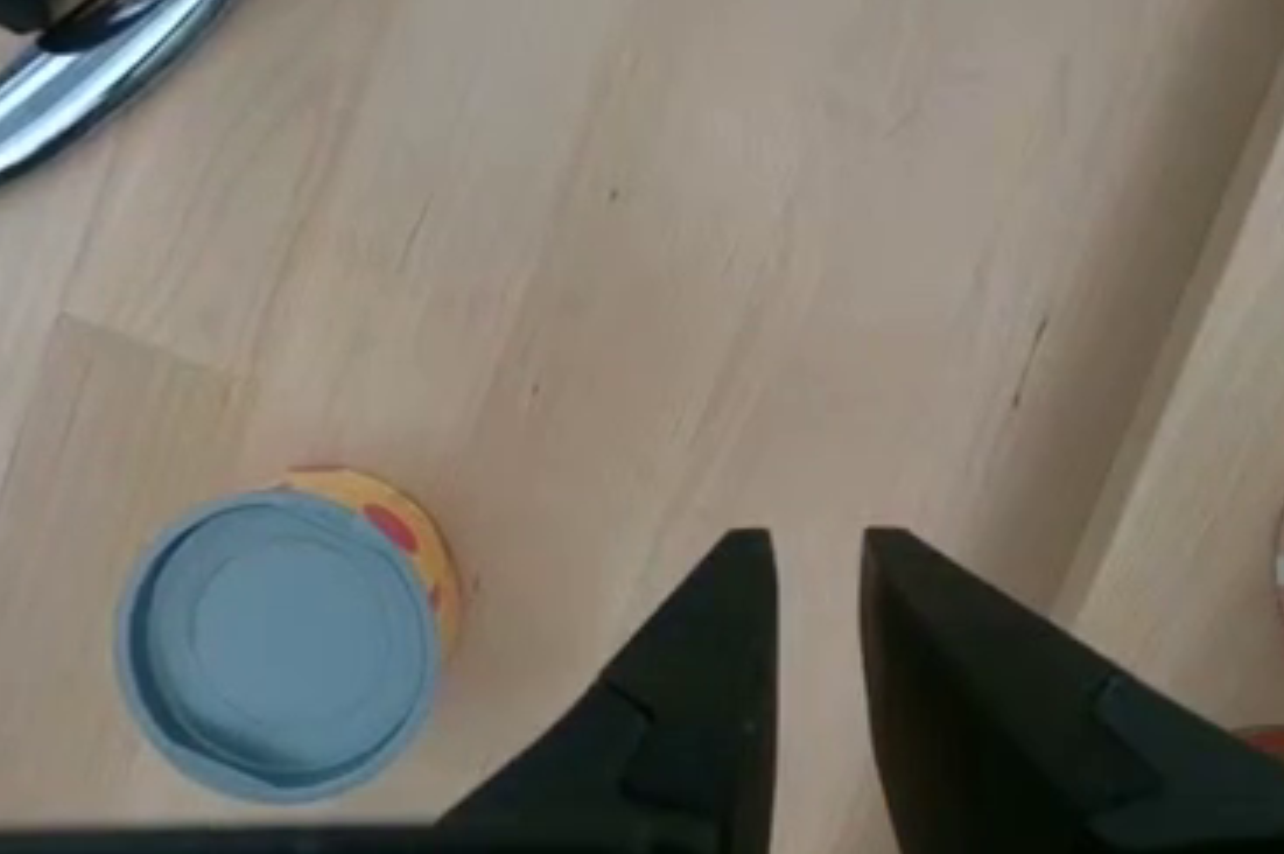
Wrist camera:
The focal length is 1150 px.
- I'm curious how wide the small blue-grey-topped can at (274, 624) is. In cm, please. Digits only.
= 6.3
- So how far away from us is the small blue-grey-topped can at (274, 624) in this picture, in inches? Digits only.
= 9.2
